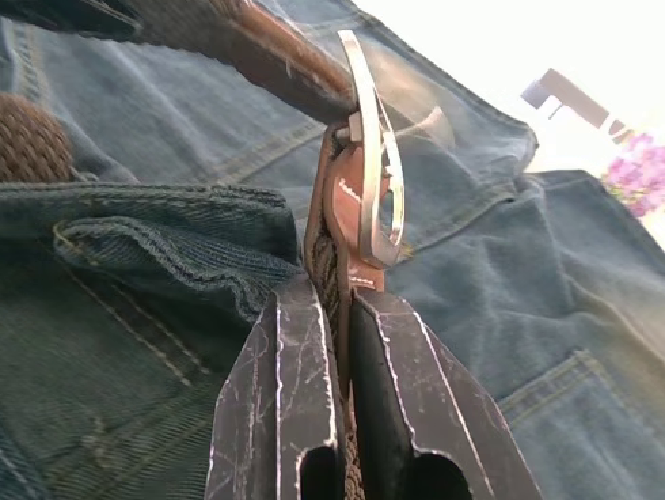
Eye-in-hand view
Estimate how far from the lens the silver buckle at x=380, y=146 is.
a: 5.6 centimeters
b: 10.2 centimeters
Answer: b: 10.2 centimeters
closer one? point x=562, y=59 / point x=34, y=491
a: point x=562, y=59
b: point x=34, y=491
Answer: b: point x=34, y=491
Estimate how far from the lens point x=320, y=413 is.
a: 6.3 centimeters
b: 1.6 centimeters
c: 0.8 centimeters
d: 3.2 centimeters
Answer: a: 6.3 centimeters
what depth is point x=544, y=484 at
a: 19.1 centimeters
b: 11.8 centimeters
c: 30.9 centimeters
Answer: a: 19.1 centimeters
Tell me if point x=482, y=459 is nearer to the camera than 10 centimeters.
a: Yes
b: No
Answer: a: Yes
